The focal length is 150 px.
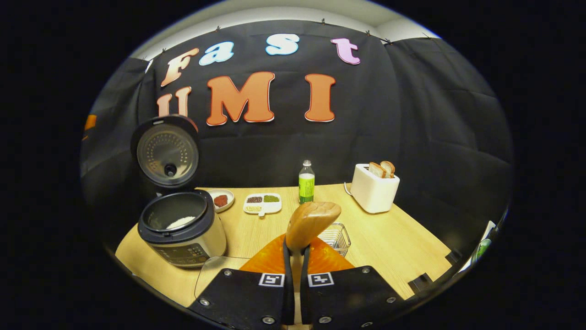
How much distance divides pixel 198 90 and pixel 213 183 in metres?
0.631

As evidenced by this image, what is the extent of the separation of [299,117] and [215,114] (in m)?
0.446

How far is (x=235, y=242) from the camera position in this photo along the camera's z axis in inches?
14.76

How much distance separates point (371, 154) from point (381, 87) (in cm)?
50.2

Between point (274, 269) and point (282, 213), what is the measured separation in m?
0.489

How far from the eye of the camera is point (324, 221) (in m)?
0.089

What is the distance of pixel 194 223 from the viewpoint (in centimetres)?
25.1

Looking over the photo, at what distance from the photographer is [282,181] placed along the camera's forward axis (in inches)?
31.42

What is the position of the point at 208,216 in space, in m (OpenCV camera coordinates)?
(-0.204, 0.128, 0.292)

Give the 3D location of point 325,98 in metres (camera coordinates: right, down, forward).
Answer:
(0.167, -0.414, 0.673)

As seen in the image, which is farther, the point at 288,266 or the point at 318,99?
the point at 318,99

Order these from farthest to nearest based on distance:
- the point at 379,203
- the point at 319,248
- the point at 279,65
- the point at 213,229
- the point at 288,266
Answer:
1. the point at 279,65
2. the point at 379,203
3. the point at 213,229
4. the point at 319,248
5. the point at 288,266

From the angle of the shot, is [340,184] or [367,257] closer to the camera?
[367,257]

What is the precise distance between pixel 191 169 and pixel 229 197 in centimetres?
31.4

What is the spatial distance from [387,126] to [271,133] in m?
0.695

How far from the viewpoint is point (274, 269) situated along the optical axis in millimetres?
75

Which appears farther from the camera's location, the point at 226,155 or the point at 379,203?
the point at 226,155

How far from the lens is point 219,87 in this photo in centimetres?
59.9

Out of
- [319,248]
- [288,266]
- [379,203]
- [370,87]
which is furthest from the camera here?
[370,87]

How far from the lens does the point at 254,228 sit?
1.487 ft

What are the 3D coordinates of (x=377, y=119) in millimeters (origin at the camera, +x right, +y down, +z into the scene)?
(494, -327, 722)

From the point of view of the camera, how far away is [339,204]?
23.48 inches

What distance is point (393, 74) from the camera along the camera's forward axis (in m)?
0.624
